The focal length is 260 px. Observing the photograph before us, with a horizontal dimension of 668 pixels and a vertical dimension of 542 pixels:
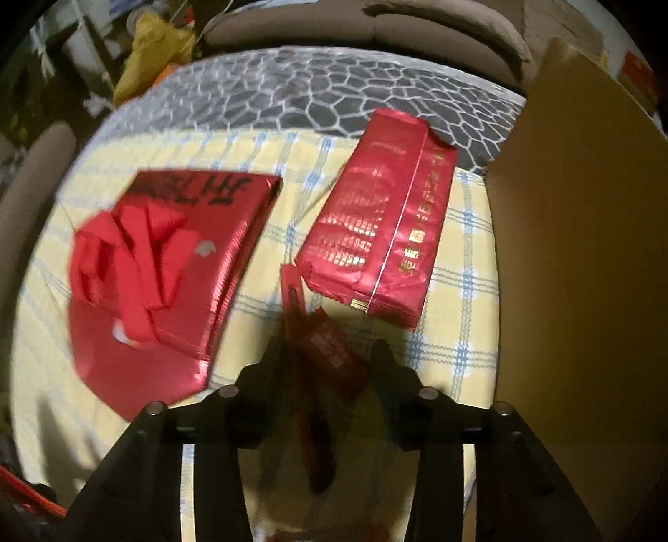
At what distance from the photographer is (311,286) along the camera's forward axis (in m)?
0.14

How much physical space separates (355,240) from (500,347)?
0.362 feet

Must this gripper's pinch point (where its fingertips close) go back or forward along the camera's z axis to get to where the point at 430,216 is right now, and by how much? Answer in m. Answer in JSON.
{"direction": "forward", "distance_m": 0.020}

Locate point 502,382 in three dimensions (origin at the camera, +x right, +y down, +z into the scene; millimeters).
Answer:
(99, 60, 113)

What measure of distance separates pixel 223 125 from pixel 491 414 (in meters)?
0.28

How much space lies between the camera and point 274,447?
0.11 metres

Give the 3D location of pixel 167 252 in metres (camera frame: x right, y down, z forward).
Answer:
(-0.093, -0.014, 0.128)

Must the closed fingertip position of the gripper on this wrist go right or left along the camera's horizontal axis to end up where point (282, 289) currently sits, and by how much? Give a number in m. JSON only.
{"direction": "left", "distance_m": 0.027}

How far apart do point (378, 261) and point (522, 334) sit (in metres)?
0.09

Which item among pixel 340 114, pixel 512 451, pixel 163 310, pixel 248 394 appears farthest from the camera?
pixel 340 114

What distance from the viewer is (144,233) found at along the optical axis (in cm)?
12.4

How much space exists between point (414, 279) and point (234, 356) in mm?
107

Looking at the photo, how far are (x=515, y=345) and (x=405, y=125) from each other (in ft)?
0.59

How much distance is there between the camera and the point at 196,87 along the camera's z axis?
0.24 m

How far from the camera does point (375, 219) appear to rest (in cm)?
14.9

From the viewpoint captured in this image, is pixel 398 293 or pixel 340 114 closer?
pixel 398 293

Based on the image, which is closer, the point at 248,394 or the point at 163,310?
the point at 248,394

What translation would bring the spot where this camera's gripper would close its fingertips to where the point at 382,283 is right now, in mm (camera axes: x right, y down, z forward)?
(28, -33, 9)

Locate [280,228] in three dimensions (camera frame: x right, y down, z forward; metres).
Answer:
(-0.030, -0.030, 0.155)

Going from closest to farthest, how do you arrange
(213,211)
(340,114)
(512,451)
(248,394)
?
(512,451), (248,394), (213,211), (340,114)

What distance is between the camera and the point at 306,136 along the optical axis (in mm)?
187

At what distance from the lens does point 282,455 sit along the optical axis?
110mm

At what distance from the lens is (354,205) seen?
15.3 centimetres

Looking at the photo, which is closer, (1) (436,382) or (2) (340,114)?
(1) (436,382)

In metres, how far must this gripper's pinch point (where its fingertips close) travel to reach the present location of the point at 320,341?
0.007

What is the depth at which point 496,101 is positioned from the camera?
233mm

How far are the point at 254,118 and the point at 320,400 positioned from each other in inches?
9.41
